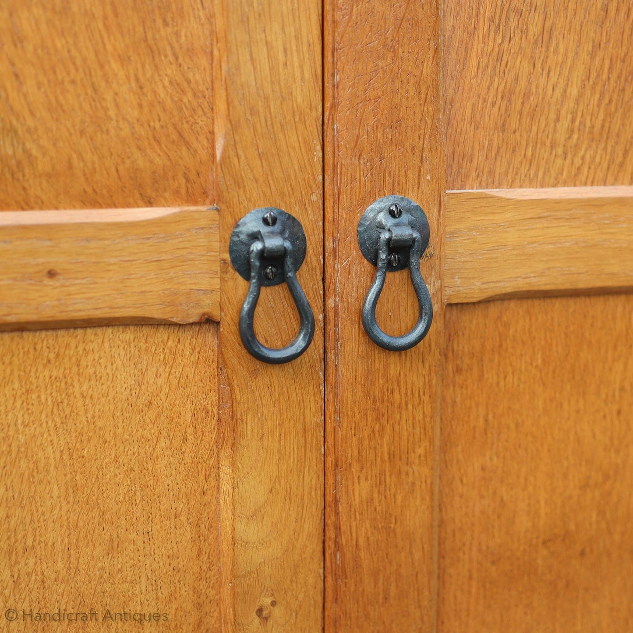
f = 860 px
The estimated depth of the iron ring pull at <252, 305> from the camera is sixteen inches.
The range from the camera to the teardrop shaped pull ring at <270, 265> is sixteen inches.
Measured in 3D, the distance from the dark iron hardware at <392, 252> to the iron ring pull at <252, 305> is three inches.
